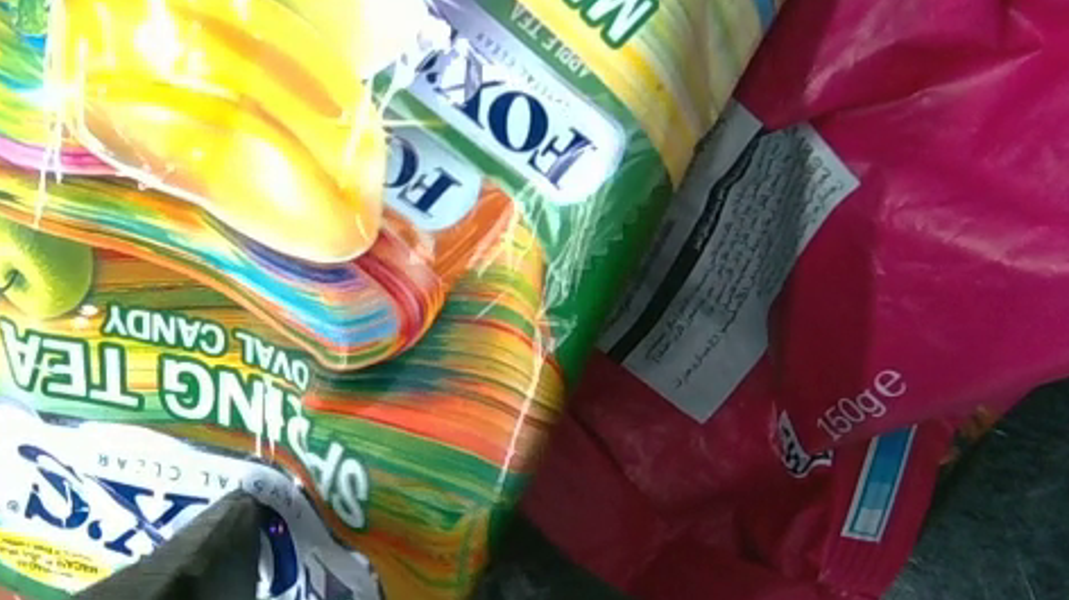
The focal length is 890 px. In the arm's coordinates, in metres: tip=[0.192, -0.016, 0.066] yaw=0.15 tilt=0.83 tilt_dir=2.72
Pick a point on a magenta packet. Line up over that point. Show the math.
Magenta packet: at (836, 311)
Going straight down, the gripper lands at: (358, 509)
Gap right in the image ~ 0.057 m
Gap up in the image ~ 0.041 m
Image right, in the arm's axes = (cos(yaw), sin(yaw)) = (cos(0.15), sin(0.15)) = (0.989, 0.149)
Image up, in the arm's axes = (-sin(yaw), cos(yaw)) = (-0.149, 0.989)
Move = gap right * image right + gap up * image up = 0.057 * (0.989, 0.149) + 0.041 * (-0.149, 0.989) = (0.050, 0.049) m
Target = tip + move = (0.192, -0.016) + (0.050, 0.049) = (0.242, 0.033) m
Length of the move = sqrt(0.050**2 + 0.049**2) = 0.070 m
Already lined up (within 0.02 m)? 0.070 >= 0.02, so no
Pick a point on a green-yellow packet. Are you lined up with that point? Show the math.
Green-yellow packet: at (270, 200)
Going straight down, the gripper lands at: (358, 509)
Gap right in the image ~ 0.000 m
Gap up in the image ~ 0.056 m
Image right, in the arm's axes = (cos(yaw), sin(yaw)) = (cos(0.15), sin(0.15)) = (0.989, 0.149)
Image up, in the arm's axes = (-sin(yaw), cos(yaw)) = (-0.149, 0.989)
Move = gap right * image right + gap up * image up = 0.000 * (0.989, 0.149) + 0.056 * (-0.149, 0.989) = (-0.008, 0.055) m
Target = tip + move = (0.192, -0.016) + (-0.008, 0.055) = (0.184, 0.039) m
Length of the move = sqrt((-0.008)**2 + 0.055**2) = 0.056 m
Lined up (within 0.02 m)? 0.056 >= 0.02, so no
